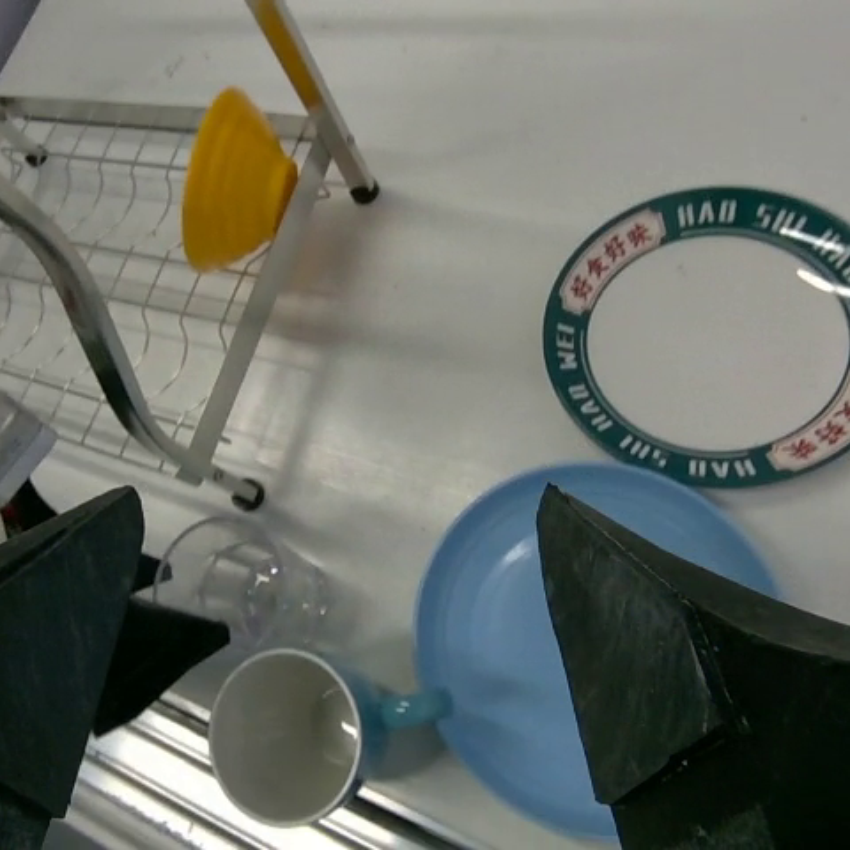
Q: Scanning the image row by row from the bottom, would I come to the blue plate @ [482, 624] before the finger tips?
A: Yes.
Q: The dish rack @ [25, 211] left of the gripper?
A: Yes
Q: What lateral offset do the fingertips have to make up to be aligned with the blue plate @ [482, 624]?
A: 7.8 centimetres right, roughly.
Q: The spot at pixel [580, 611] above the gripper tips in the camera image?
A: No.
